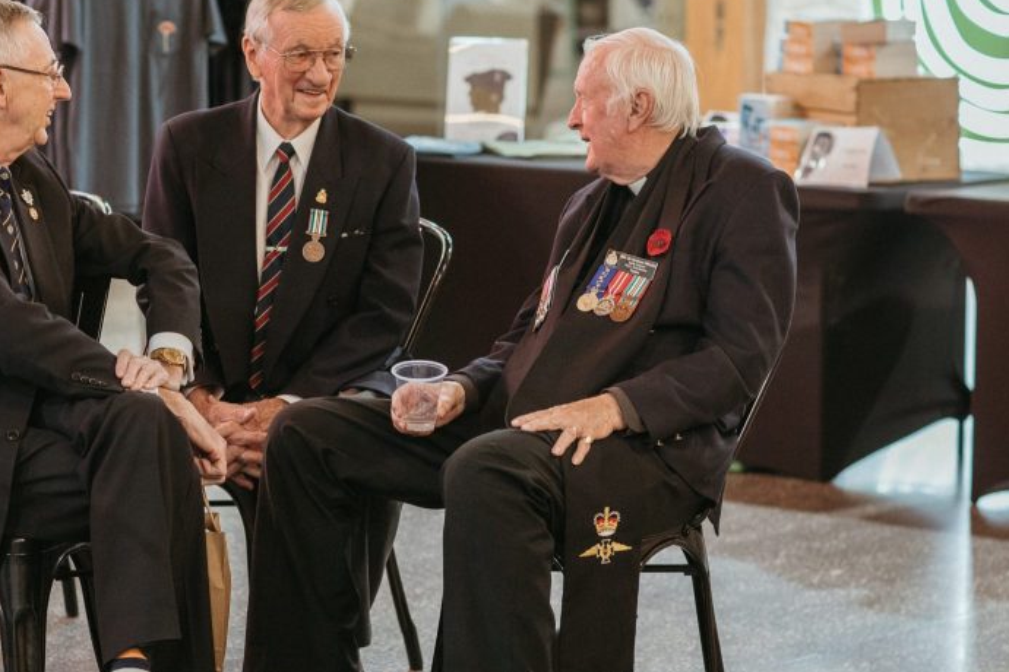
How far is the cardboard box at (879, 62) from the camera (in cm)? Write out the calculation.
Edge pixels: (840, 62), (917, 59)
Physical size ≈ 22.0 cm
Apparent size = √((917 - 840)² + (62 - 59)²) = 77 px
Focal length ≈ 3740 px
Depth = focal length × physical size / apparent size = 3740 × 22.0 / 77 = 1068.6 cm
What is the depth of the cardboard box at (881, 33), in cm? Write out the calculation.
Edge pixels: (839, 34), (915, 29)
Physical size ≈ 21.7 cm
Apparent size = √((915 - 839)² + (34 - 29)²) = 76 px
Depth = focal length × physical size / apparent size = 3740 × 21.7 / 76 = 1067.9 cm
